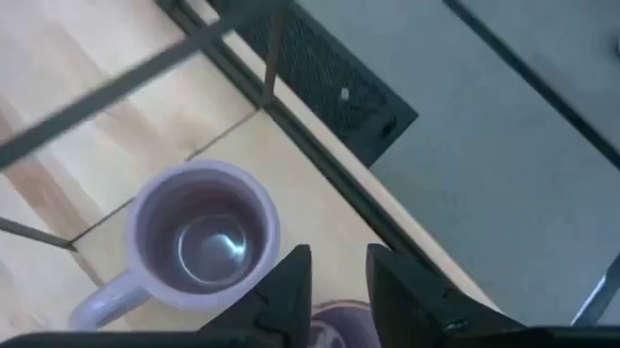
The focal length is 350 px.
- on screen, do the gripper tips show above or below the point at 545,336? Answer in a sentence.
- The gripper tips appear above the point at 545,336 in the 2D image.
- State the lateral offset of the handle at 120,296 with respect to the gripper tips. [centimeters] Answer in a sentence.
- It's 10.8 centimeters left.
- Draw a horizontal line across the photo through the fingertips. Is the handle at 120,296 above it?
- No.
